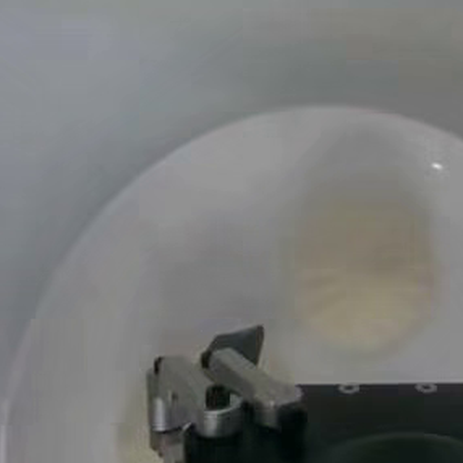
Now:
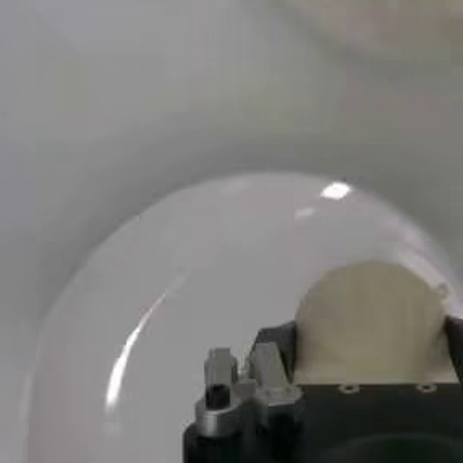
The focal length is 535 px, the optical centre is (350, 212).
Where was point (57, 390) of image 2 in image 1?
[49, 419]
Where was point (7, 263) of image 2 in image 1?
out of view
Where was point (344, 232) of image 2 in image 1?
[422, 185]
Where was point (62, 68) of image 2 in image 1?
out of view
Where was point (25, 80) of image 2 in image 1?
out of view
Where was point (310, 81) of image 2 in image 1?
out of view
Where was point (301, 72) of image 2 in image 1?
out of view
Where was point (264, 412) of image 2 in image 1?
on the gripper
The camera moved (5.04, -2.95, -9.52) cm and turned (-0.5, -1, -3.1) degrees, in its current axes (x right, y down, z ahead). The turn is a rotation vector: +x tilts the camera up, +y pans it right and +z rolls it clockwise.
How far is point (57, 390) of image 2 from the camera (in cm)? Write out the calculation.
Match in image 1: (49, 419)
Lens distortion: small
Corrected for the turn = (49, 419) rotated by (0.5, 1, 3.1) degrees = (52, 396)
Shift in y = 396 - 390 = 6 px, too small to triangulate
Depth ≈ 33.5 cm
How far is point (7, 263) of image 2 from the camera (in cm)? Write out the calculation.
Match in image 1: out of view, so can't triangulate
Depth ≈ 34.5 cm
